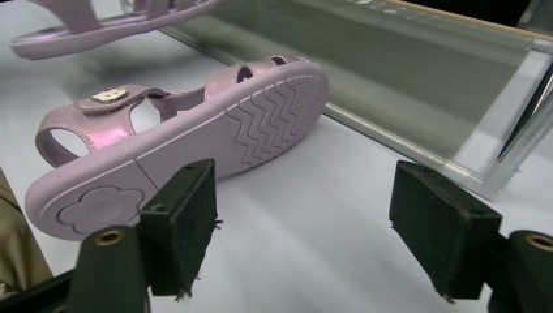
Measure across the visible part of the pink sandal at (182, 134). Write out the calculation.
Real size ≈ 16.8 cm
Endpoints: (27, 191), (327, 82)
Apparent size = √((327 − 27)² + (191 − 82)²) = 319 px
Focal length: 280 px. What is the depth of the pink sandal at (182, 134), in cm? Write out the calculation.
Distance = focal length × real size / apparent size = 280 × 16.8 / 319 = 14.7 cm
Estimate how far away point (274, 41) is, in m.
0.33
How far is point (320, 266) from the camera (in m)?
0.15
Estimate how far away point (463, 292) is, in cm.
7.3
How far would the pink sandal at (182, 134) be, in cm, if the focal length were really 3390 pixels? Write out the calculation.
Distance = focal length × real size / apparent size = 3390 × 16.8 / 319 = 178.5 cm
